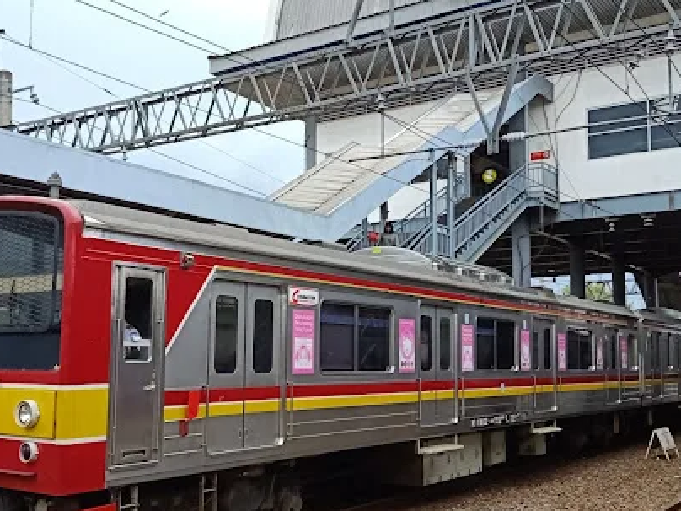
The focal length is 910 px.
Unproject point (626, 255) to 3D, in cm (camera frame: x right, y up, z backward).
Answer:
(1078, -3, -3571)

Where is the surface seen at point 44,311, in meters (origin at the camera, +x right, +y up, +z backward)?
(-2.23, -0.42, -6.67)

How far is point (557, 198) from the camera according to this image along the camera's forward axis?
27.7 m

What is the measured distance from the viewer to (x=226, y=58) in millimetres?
33631

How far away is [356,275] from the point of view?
9.97 metres

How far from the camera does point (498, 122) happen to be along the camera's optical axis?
770 inches

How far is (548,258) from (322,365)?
29310 mm

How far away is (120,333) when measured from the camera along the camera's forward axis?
691 cm

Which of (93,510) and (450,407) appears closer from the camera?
(93,510)

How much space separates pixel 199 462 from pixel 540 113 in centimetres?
2486

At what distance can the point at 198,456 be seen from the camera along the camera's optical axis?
7605 millimetres

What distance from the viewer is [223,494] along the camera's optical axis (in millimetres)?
8382

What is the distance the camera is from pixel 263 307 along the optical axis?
8503 mm

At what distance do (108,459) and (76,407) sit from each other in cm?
53

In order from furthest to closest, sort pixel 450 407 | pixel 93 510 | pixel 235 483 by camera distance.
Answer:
pixel 450 407
pixel 235 483
pixel 93 510

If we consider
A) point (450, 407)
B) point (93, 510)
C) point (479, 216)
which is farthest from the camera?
point (479, 216)

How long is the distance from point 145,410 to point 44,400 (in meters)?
0.93

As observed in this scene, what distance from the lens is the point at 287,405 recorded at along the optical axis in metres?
8.73

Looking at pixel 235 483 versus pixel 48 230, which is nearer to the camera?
pixel 48 230

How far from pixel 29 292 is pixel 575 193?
23.6 m

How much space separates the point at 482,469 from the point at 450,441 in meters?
2.21

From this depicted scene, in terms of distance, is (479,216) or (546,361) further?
(479,216)

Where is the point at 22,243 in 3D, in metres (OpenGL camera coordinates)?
(-2.50, 0.10, -6.97)
